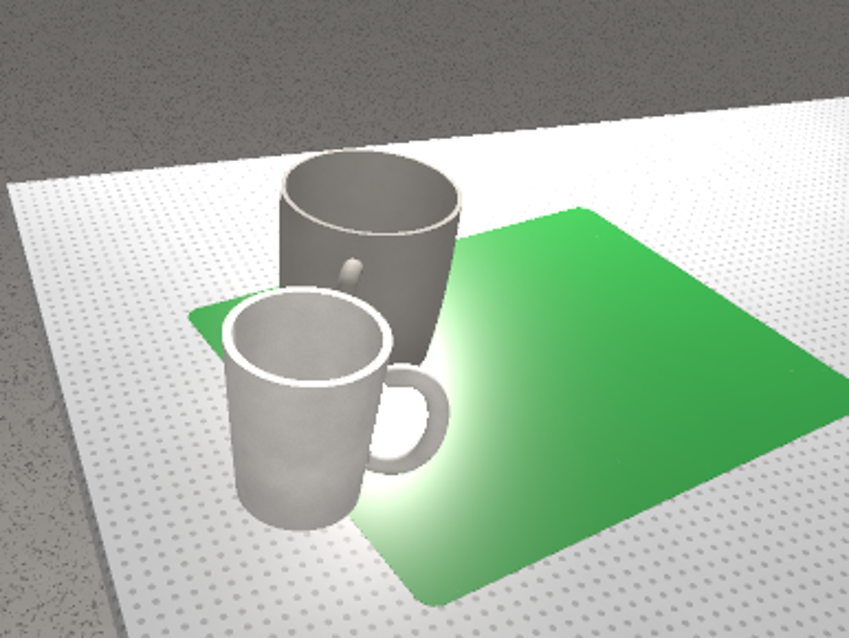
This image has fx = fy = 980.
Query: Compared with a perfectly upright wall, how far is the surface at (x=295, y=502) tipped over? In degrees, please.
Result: Approx. 4 degrees
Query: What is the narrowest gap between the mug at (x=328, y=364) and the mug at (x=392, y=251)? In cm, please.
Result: Approx. 1.0 cm
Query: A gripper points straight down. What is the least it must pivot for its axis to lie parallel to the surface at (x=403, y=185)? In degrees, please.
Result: Approx. 0 degrees
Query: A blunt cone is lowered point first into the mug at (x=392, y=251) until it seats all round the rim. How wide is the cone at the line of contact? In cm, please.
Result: Approx. 9.0 cm
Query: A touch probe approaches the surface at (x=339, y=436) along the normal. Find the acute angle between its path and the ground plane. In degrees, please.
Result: Approx. 4 degrees
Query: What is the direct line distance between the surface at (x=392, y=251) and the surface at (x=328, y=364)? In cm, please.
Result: Approx. 6.6 cm
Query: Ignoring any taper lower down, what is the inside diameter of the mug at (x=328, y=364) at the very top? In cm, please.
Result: Approx. 6.5 cm
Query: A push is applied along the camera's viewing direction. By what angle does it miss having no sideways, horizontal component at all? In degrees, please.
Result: Approx. 56 degrees
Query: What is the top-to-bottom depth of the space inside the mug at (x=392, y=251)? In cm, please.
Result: Approx. 9.5 cm
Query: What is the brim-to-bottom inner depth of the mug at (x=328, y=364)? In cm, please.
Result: Approx. 8.9 cm
